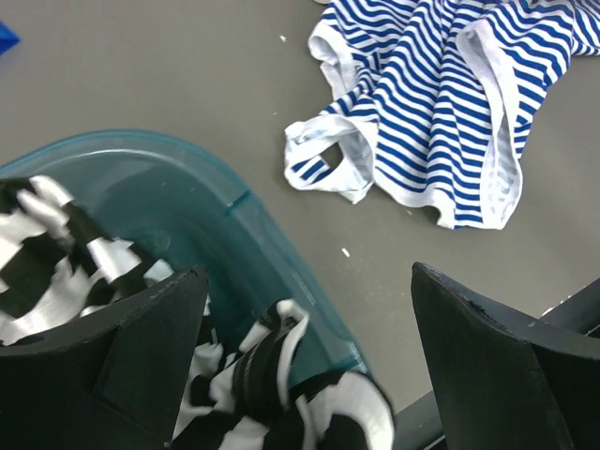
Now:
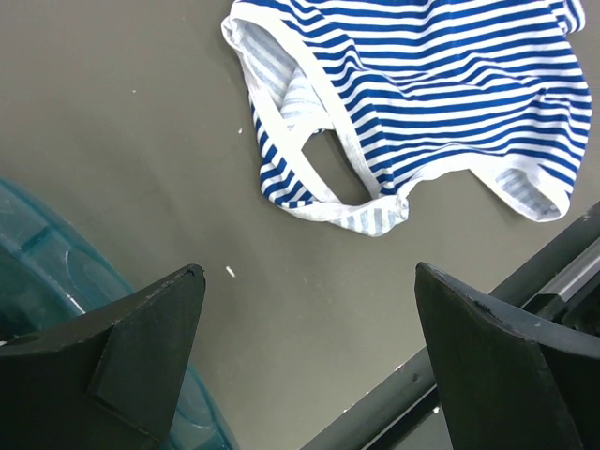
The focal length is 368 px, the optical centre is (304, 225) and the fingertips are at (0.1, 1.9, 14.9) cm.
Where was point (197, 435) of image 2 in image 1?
[345, 349]
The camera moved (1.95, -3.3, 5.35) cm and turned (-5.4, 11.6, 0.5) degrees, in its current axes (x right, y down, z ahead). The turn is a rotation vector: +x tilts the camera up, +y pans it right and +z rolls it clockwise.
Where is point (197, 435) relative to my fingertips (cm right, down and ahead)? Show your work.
In image 1: (345, 349)
Lens distortion: small
With the camera's turn undone = (345, 349) rotated by (5.4, -11.6, -0.5) degrees = (271, 311)
Disparity in y = 311 - 435 = -124 px
Pixels from centre = 311 - 225 = 86 px
Depth = (focal length · move down - pixels from centre · move ahead) / disparity = (368 · (-3.3) - 86 · 5.35) / (-124) = (-1214.4 - 460.1) / (-124) = -1674.5 / (-124) = 13.5 cm
Right of the camera = (x - centre x) · depth / focal length = (197 - 304) · 13.5 / 368 = -3.9 cm
Down from the camera = (y - centre y) · depth / focal length = (435 - 225) · 13.5 / 368 = 7.7 cm
From the fingertips = (right, down, depth) - fingertips = (-3.9, 7.7, 13.5) - (0.1, 1.9, 14.9) = (-4.0, 5.8, -1.4) cm
Between the fingers? no
